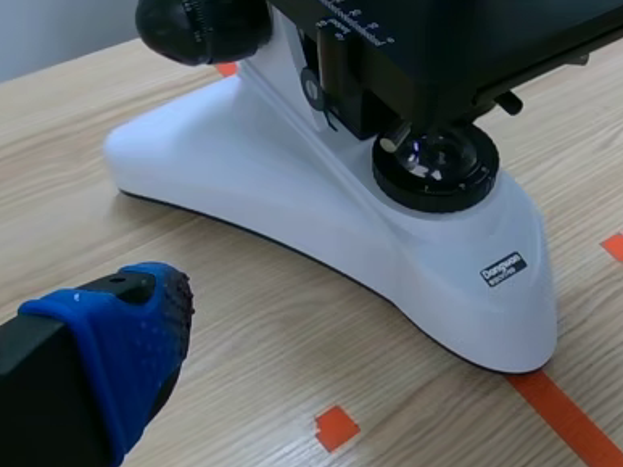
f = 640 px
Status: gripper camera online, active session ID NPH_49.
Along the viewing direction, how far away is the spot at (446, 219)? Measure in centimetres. 31.0
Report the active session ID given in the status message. The active session ID is NPH_49.
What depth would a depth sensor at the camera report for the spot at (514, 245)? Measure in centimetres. 31.2
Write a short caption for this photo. A microscope base on a wood-grain surface, with a gripper finger nearby.
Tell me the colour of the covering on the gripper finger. The covering on the gripper finger is blue.
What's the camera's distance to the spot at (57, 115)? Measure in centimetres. 50.7
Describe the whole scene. The lower part of a white and black microscope stands on a light wood-grain surface marked with pieces of orange-red tape. A black gripper finger with a blue textured covering reaches in from the lower left. A plain grey area is visible in the top left corner.
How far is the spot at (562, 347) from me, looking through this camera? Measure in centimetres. 33.7
